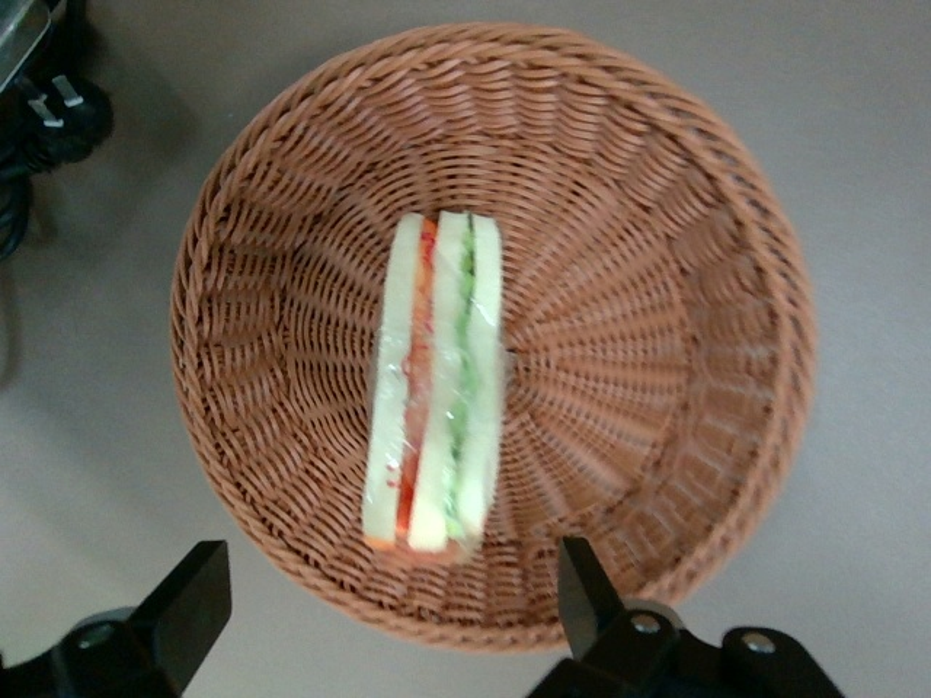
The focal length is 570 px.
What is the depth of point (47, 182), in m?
0.316
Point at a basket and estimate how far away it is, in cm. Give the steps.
Pixel: (668, 290)
Endpoints: (194, 443), (787, 224)
Apparent size = √((787 - 194)² + (443 - 224)²) = 632 px
Real size ≈ 28.9 cm
Distance = focal length × real size / apparent size = 570 × 28.9 / 632 = 26.1 cm
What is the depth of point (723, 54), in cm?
25.6
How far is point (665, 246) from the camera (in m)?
0.268
